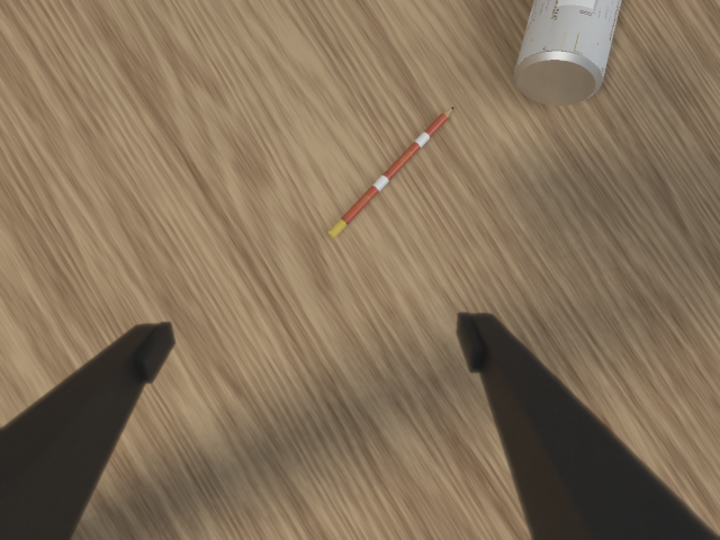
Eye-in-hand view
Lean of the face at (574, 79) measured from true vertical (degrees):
0°
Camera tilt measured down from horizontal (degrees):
78°
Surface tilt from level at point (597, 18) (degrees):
9°
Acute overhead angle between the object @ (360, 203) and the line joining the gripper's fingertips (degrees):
46°
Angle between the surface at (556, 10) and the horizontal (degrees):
46°
